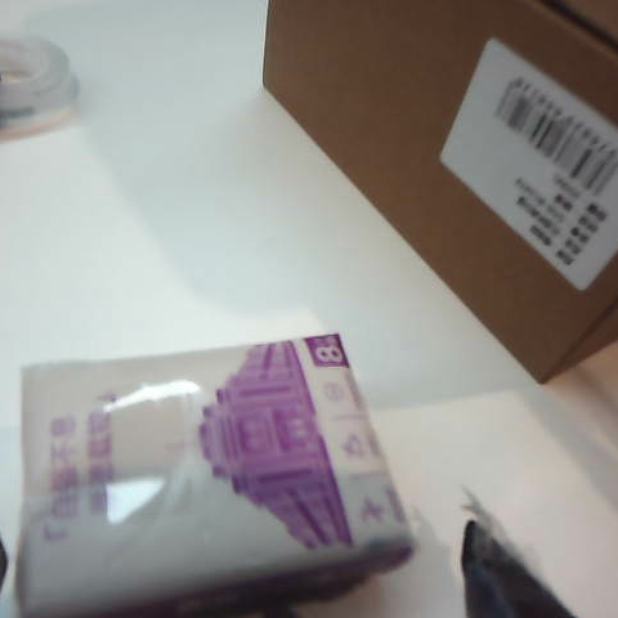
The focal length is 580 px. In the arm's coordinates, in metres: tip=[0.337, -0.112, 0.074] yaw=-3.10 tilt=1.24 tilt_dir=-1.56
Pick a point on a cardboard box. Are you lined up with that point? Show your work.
Cardboard box: pixel (426, 95)
Where the gripper would land, going straight down: (228, 573)
Error right in the image ≈ 0.050 m
Error up in the image ≈ 0.132 m
Image right, in the arm's axes = (cos(yaw), sin(yaw)) = (cos(-3.10), sin(-3.10)) = (-0.999, -0.042)
Image up, in the arm's axes = (-sin(yaw), cos(yaw)) = (0.042, -0.999)
Move = error right × image right + error up × image up = 0.050 × (-0.999, -0.042) + 0.132 × (0.042, -0.999) = (-0.044, -0.134) m
New position = tip + move = (0.337, -0.112) + (-0.044, -0.134) = (0.293, -0.246) m
Length of the move = √((-0.044)² + (-0.134)²) = 0.141 m
Lined up (within 0.02 m)? 0.141 ≥ 0.02, so no
